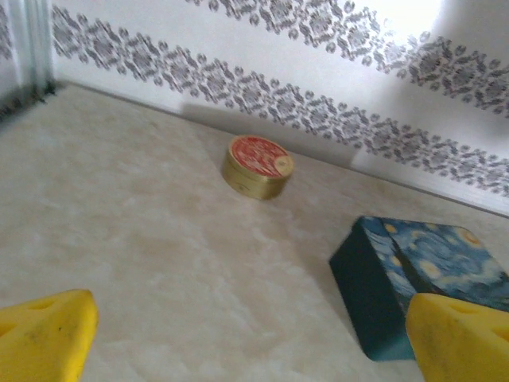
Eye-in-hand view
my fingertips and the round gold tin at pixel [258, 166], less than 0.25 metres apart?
No

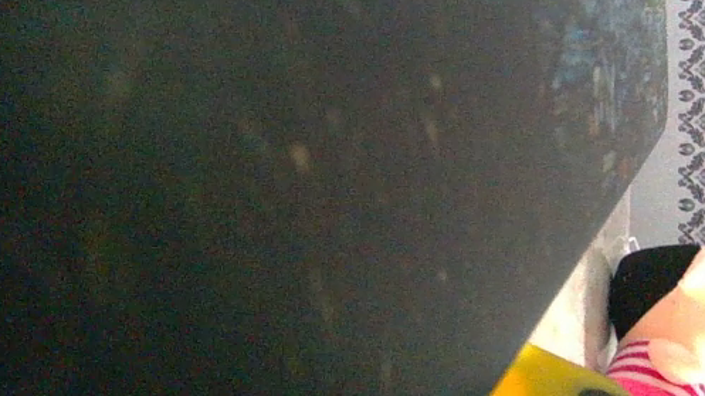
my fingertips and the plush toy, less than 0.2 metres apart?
No

